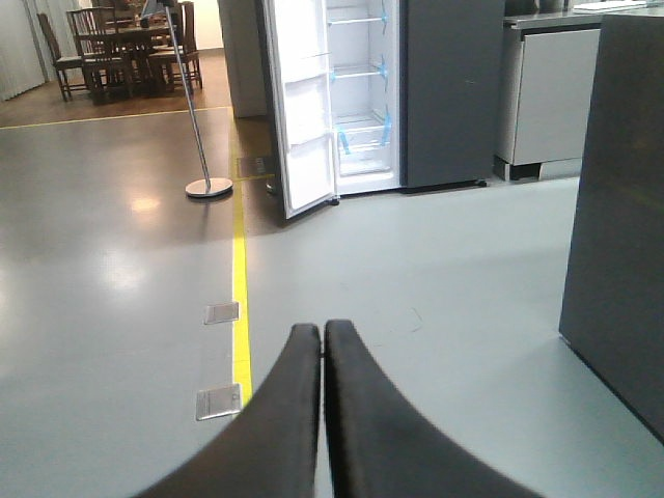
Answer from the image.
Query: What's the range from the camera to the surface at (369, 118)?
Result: Approximately 2.9 meters
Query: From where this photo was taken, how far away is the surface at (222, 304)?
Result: Approximately 1.8 meters
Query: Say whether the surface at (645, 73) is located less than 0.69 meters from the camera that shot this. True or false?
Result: False
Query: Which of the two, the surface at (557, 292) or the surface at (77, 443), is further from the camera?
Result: The surface at (557, 292)
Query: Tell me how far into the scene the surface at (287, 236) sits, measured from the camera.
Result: Approximately 2.3 meters
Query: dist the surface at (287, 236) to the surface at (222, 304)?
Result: Approximately 0.6 meters
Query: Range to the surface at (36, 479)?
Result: Approximately 1.2 meters
